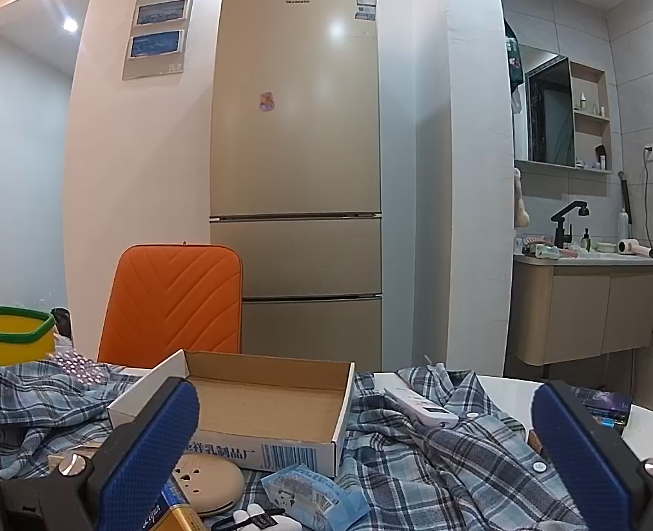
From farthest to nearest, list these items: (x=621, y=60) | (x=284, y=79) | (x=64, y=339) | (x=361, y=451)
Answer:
(x=64, y=339) → (x=621, y=60) → (x=284, y=79) → (x=361, y=451)

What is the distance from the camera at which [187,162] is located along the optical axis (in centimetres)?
164.9

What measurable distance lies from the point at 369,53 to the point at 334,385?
1.053 m

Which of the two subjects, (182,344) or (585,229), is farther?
(585,229)

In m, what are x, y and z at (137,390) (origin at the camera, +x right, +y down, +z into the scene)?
(-0.222, 0.143, 0.407)

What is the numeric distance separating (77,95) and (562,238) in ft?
8.210

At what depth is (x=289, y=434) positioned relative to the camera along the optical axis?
39.5cm

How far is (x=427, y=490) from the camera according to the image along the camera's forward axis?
283 mm

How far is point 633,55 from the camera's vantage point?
1453 millimetres

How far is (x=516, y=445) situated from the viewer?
31.6 centimetres

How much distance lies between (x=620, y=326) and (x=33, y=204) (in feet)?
13.523

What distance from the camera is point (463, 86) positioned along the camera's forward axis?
122.7 centimetres

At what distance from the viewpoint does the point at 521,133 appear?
165.3 centimetres

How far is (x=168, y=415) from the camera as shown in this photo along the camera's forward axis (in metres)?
0.092

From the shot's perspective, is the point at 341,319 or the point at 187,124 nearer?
the point at 341,319

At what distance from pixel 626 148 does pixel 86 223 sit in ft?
9.324

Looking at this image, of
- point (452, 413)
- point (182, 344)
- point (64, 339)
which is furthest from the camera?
point (64, 339)

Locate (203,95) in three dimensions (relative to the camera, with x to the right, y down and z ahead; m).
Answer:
(-0.568, -0.759, 1.615)

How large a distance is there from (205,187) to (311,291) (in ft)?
2.605

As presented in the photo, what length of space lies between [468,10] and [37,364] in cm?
161.8

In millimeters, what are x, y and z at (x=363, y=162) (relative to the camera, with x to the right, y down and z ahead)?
(108, -312, 1169)

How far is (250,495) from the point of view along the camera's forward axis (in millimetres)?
293
